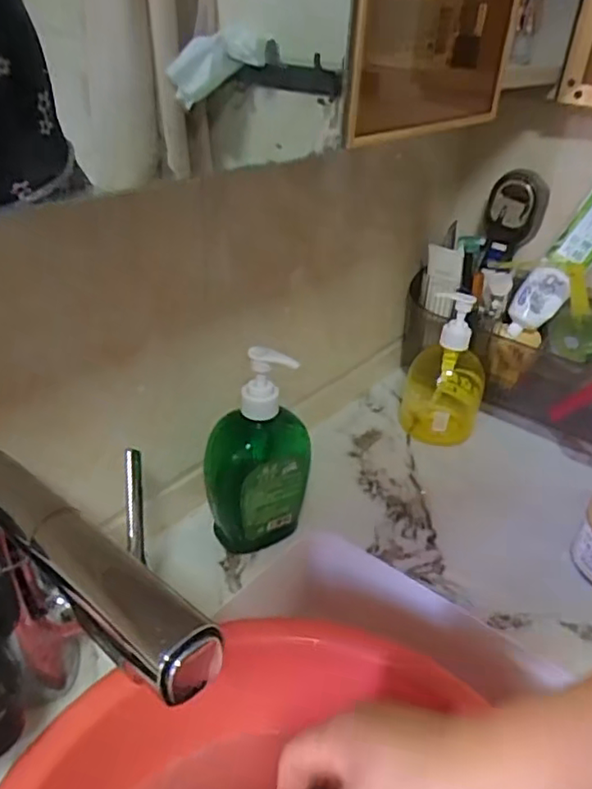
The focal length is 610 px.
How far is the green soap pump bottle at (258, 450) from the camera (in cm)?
50.6
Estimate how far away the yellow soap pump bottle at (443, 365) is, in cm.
67.0
